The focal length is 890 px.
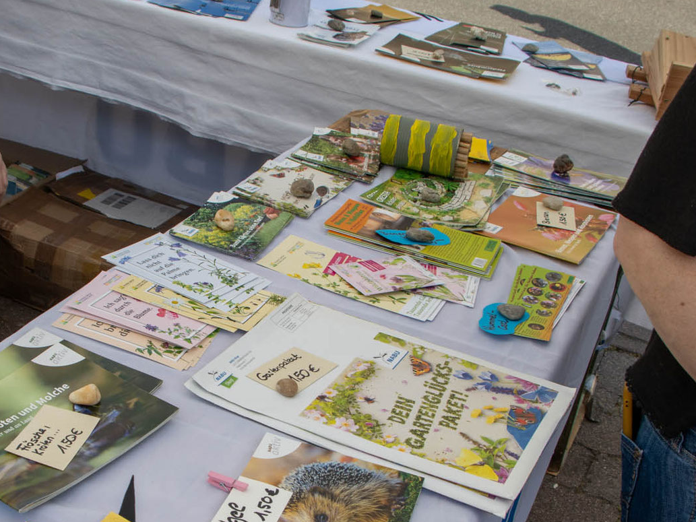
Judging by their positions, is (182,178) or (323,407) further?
(182,178)

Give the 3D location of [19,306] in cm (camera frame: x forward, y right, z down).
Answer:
(266, -102, 14)

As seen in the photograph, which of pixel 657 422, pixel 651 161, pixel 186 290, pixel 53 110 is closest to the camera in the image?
pixel 651 161

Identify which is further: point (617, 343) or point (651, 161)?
point (617, 343)

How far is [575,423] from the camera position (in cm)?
243

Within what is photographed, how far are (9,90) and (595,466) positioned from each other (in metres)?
2.43

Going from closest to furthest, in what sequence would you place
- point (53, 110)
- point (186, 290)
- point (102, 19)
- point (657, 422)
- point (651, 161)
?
point (651, 161) < point (657, 422) < point (186, 290) < point (102, 19) < point (53, 110)

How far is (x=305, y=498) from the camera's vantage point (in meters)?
1.02

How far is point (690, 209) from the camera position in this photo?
2.85 feet

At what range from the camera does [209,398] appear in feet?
3.82

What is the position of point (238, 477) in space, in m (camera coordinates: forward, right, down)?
(1.04, -0.13, 0.26)

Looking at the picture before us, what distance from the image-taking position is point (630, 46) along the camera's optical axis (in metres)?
6.40

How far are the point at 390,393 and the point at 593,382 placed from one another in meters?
1.40

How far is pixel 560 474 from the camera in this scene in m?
2.43

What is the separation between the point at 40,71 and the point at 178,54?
1.71 feet

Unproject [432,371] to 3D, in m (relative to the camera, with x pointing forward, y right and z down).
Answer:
(1.29, 0.12, 0.16)

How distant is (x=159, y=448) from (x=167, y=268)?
0.43 m

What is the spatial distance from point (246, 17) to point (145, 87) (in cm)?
39

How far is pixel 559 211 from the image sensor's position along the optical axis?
1851 mm

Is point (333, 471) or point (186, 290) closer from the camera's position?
point (333, 471)

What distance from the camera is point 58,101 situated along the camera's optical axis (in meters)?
3.20

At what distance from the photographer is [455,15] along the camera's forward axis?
6453mm

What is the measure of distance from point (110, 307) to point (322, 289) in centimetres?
36
